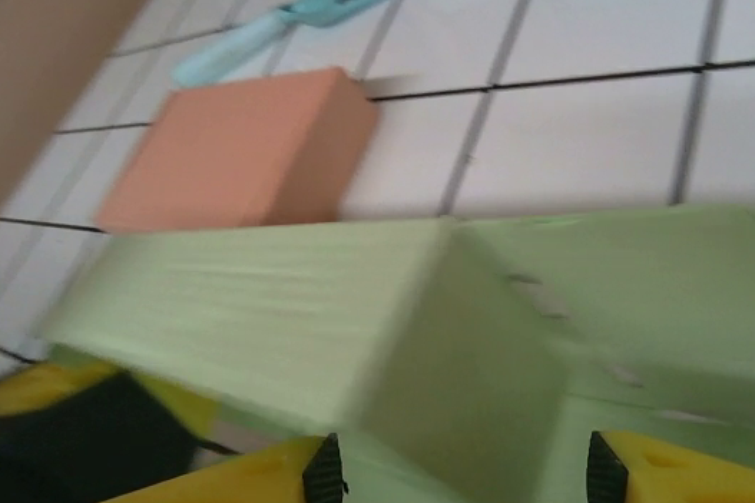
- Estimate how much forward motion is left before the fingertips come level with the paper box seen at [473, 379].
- 0.015 m
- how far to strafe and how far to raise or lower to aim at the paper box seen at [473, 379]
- 0.002 m to the right, then 0.006 m up
